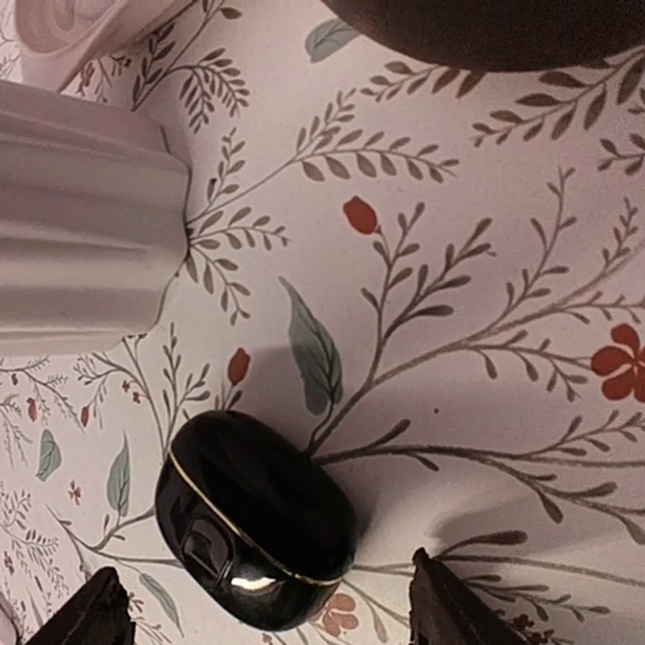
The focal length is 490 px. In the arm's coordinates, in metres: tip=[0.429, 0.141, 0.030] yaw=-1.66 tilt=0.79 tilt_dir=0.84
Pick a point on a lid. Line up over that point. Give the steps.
Lid: pixel (281, 501)
Going straight down, the gripper lands at: (275, 585)
Error right in the image ≈ -0.001 m
Error up in the image ≈ 0.019 m
Image right, in the arm's axes = (cos(yaw), sin(yaw)) = (cos(-1.66), sin(-1.66)) = (-0.089, -0.996)
Image up, in the arm's axes = (-sin(yaw), cos(yaw)) = (0.996, -0.089)
Move = error right * image right + error up * image up = -0.001 * (-0.089, -0.996) + 0.019 * (0.996, -0.089) = (0.019, -0.001) m
Goal = tip + move = (0.429, 0.141) + (0.019, -0.001) = (0.448, 0.140) m
Length of the move = sqrt(0.019^2 + (-0.001)^2) = 0.019 m
Lined up to begin with (within 0.02 m)? 0.019 < 0.02, so yes
